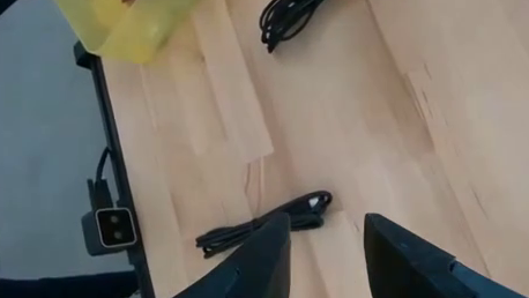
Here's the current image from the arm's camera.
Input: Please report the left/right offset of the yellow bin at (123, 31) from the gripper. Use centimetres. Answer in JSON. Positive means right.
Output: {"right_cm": -20.0}
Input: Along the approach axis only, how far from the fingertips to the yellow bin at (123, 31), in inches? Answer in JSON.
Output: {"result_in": 13.1}
